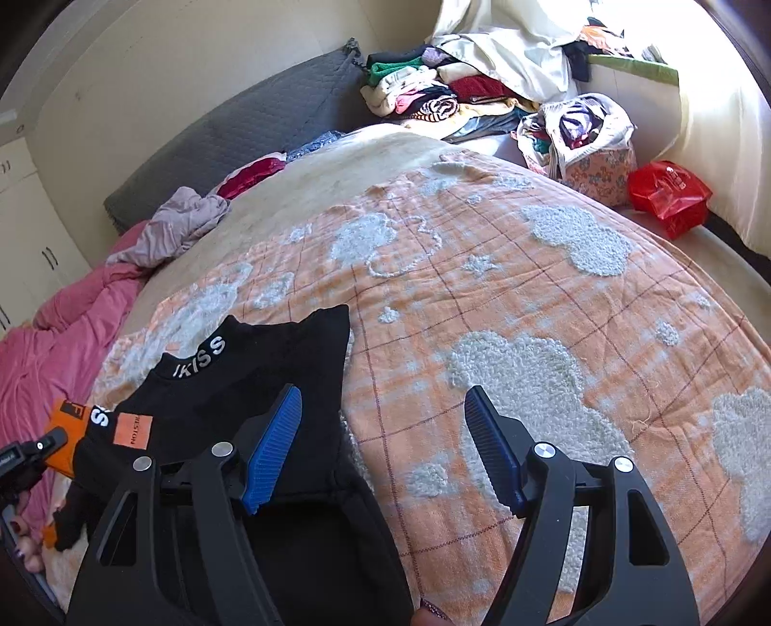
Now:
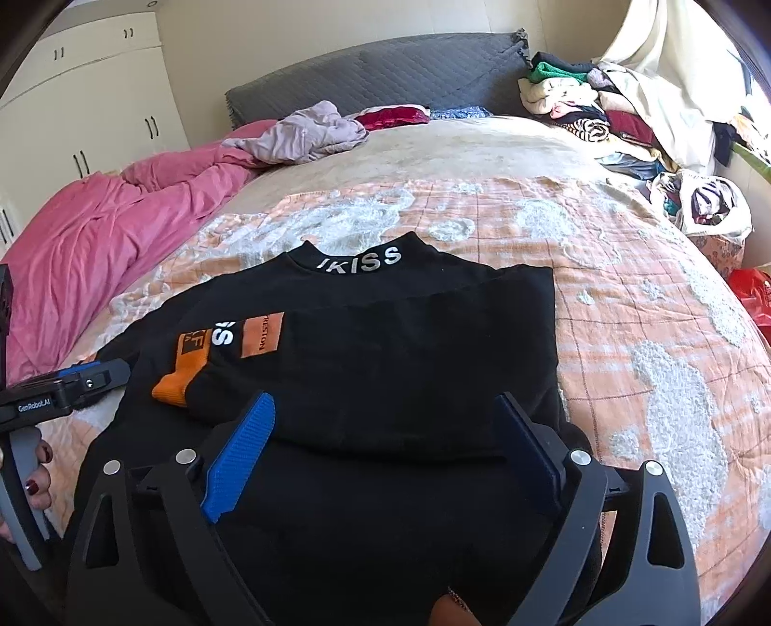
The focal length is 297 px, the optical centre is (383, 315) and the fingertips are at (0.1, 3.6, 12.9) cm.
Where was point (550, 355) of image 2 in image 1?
[339, 401]
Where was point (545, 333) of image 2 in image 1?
[332, 380]
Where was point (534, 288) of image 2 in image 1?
[323, 334]
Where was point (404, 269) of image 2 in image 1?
[230, 354]
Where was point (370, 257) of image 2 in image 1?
[201, 354]
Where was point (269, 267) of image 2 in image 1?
[145, 385]
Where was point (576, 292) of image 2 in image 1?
[377, 314]
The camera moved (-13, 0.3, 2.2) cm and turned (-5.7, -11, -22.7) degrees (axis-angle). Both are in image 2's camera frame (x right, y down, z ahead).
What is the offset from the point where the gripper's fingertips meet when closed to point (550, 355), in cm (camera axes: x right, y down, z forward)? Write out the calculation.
Match in image 1: (339, 401)
Lens distortion: too large to triangulate
Depth by eye ≈ 17.4 cm
Right of the camera ≈ 11.1 cm
Down from the camera ≈ 2.6 cm
From the fingertips = (right, down, depth) − fingertips = (11.1, 2.6, 17.4) − (0.1, 3.6, 12.9) = (11.0, -1.0, 4.5) cm
Would closing now pinch that exact spot? no
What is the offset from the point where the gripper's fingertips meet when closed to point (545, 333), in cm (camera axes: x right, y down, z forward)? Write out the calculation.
Match in image 1: (332, 380)
Lens distortion: too large to triangulate
Depth by eye ≈ 18.8 cm
Right of the camera ≈ 11.5 cm
Down from the camera ≈ 1.3 cm
From the fingertips = (right, down, depth) − fingertips = (11.5, 1.3, 18.8) − (0.1, 3.6, 12.9) = (11.4, -2.3, 5.9) cm
Would closing now pinch that exact spot? no
